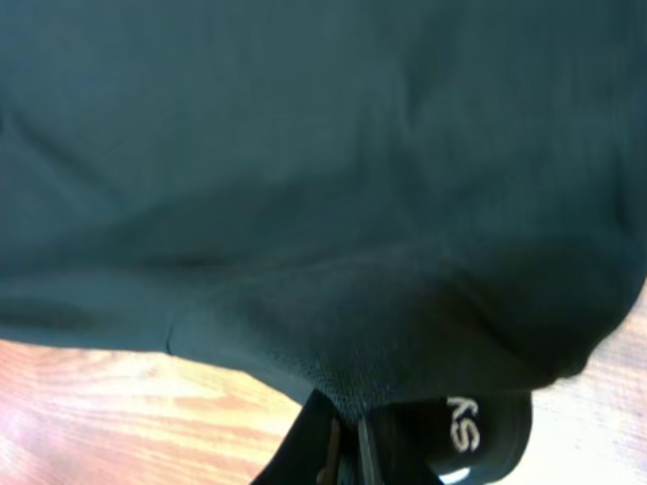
[request] How far does the spot at pixel (240, 163) lie from the point of view of this shot, in m?
[reply] That's 0.287 m.
[request] Measure how far the spot at pixel (295, 235) and the spot at pixel (301, 41) are from each other. [m]
[reply] About 0.115 m apart.
[request] How far from the camera would you say the spot at pixel (295, 235) is, in m?
[reply] Maybe 0.262 m.
[request] Estimate the camera's range to the spot at pixel (92, 329). [m]
[reply] Around 0.350 m.
